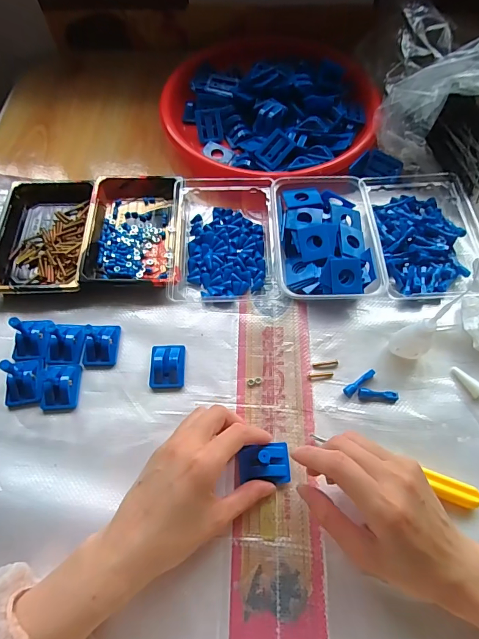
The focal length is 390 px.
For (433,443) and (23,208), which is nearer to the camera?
(433,443)

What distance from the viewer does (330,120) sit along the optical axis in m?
0.53

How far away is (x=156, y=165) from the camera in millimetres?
538

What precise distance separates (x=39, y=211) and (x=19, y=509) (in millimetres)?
346

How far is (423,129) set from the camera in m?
0.48

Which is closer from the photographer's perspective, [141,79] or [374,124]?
[374,124]

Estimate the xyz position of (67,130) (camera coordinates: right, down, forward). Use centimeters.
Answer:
(-25.7, -28.2, 57.6)

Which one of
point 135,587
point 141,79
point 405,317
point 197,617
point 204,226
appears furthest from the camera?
point 141,79

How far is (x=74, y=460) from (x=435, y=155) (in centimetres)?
53.5

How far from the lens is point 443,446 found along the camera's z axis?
356mm

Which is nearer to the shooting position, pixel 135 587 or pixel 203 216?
pixel 135 587

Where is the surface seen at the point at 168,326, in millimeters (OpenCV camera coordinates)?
(-77, 8, 415)

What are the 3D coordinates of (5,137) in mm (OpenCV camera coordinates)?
(-341, -265, 562)

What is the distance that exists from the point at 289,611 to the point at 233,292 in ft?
0.95

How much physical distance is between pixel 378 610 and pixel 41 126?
708mm

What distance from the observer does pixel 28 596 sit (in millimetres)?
272

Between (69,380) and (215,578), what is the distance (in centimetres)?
21.8

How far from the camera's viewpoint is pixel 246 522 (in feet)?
1.08

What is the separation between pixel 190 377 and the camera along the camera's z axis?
39.1 cm

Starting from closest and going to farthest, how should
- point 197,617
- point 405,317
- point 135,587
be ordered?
point 135,587, point 197,617, point 405,317

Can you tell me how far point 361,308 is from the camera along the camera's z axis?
428 mm

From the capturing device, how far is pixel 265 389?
1.253ft

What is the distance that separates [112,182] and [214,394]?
0.31 m
